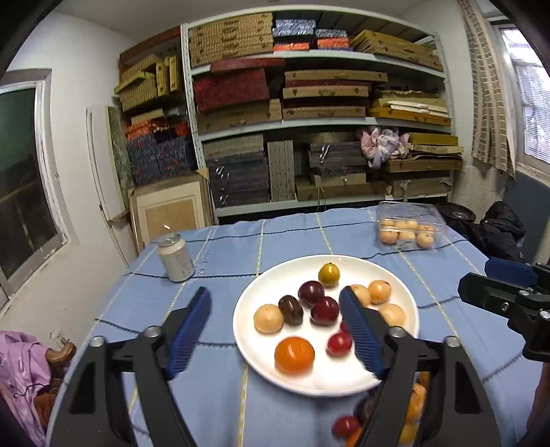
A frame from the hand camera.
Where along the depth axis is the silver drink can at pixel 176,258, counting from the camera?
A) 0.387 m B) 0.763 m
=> A)
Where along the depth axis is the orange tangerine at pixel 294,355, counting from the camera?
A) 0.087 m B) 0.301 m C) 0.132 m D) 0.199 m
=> D)
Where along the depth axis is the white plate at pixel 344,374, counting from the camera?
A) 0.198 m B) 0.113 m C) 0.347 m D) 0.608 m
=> A)
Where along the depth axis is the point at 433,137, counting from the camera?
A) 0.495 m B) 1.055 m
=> B)
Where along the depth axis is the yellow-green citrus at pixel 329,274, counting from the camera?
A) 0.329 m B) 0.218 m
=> A)
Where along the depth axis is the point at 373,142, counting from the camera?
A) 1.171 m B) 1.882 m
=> A)
